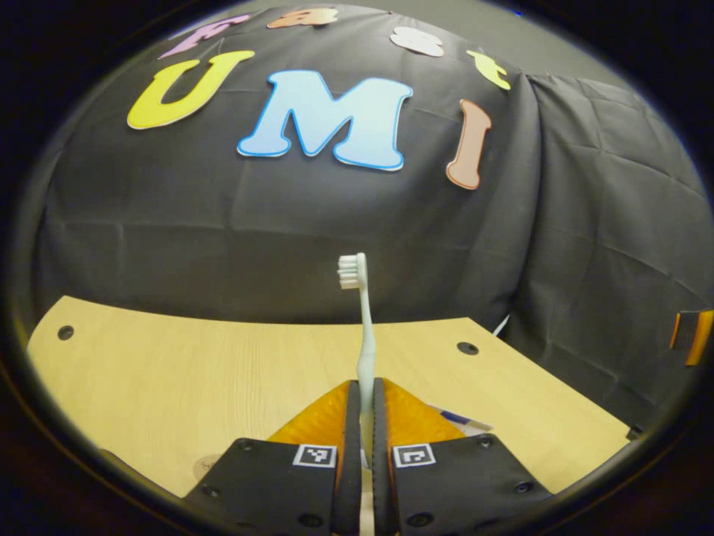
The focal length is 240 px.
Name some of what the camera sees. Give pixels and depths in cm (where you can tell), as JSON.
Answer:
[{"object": "toothbrush", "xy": [367, 362], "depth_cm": 12.8}, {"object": "toothpaste", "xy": [458, 420]}, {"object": "pale wooden worktop", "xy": [187, 380], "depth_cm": 26.1}]

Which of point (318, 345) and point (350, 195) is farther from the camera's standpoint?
point (350, 195)

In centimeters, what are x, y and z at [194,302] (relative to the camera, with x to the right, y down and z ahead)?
(-39.5, 9.1, 47.4)

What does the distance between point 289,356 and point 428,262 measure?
17.85 inches

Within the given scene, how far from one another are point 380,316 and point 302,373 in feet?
1.059

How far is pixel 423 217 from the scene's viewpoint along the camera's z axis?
0.603 metres

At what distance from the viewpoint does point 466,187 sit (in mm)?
622

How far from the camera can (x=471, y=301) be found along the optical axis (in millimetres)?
733

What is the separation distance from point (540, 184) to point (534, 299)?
54.9 centimetres

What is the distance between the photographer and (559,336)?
57.7 centimetres

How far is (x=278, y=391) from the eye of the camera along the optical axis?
0.991 ft

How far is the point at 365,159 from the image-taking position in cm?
52.0

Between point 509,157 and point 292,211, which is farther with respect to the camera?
point 509,157

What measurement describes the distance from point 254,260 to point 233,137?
1.105ft

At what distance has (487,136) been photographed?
0.606 metres

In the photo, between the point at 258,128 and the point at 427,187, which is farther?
the point at 427,187

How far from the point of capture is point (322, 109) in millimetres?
455

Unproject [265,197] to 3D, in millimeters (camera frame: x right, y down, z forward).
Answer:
(-201, -177, 477)
